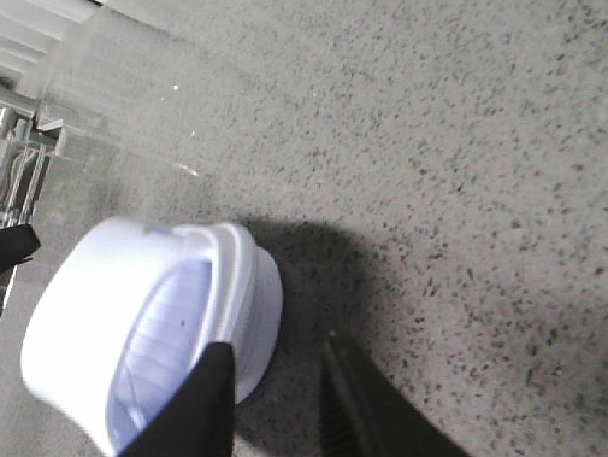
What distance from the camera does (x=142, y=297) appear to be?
0.734 ft

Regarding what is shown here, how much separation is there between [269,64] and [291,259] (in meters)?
0.144

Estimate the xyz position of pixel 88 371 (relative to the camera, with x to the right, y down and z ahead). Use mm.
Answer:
(-82, 55, 223)

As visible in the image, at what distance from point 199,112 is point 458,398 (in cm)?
31.1

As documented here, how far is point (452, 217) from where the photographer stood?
213 millimetres

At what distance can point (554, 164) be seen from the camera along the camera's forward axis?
18.6cm

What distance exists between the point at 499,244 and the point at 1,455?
1.998ft

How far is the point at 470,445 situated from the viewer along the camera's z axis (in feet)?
0.598

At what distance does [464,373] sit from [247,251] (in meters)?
0.089

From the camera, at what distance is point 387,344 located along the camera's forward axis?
22.0 centimetres

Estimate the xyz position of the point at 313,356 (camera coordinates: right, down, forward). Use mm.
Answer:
(4, 54, 252)

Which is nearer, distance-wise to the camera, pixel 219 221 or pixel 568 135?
pixel 568 135

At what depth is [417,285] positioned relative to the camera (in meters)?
0.217

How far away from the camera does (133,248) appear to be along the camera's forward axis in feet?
0.810

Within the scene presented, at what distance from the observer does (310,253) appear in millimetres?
275

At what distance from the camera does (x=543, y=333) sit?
174 mm

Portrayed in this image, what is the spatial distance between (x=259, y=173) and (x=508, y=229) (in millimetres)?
173

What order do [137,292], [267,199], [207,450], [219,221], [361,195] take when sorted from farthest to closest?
[219,221]
[267,199]
[361,195]
[137,292]
[207,450]

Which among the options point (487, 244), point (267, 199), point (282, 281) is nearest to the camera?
point (487, 244)

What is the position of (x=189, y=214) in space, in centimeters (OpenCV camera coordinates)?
(-7.8, -1.0, 40.0)

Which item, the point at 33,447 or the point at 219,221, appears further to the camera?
the point at 33,447

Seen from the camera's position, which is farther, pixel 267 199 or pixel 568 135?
pixel 267 199

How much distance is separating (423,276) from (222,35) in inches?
11.89
